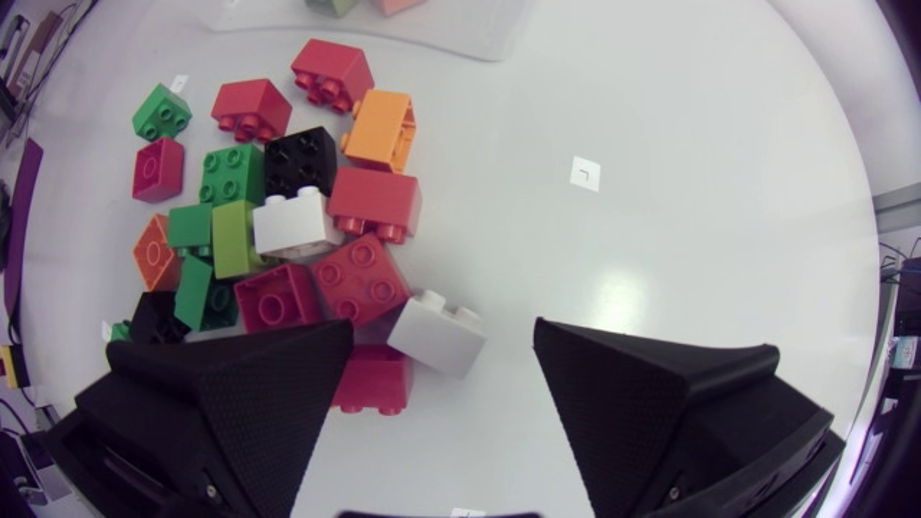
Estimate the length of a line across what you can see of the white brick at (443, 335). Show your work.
True span ≈ 3.2 cm
Endpoints: (400, 314), (478, 353)
Span in the image = √((478 − 400)² + (353 − 314)²) = 87 px
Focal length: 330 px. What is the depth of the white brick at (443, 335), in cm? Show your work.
Distance from the camera = focal length × true span ÷ span in the image = 330 × 3.2 ÷ 87 = 12.1 cm
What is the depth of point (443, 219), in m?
0.150
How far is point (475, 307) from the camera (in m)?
0.145
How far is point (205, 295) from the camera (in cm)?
11.3
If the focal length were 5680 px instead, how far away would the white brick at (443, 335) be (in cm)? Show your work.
Distance from the camera = focal length × true span ÷ span in the image = 5680 × 3.2 ÷ 87 = 208.9 cm
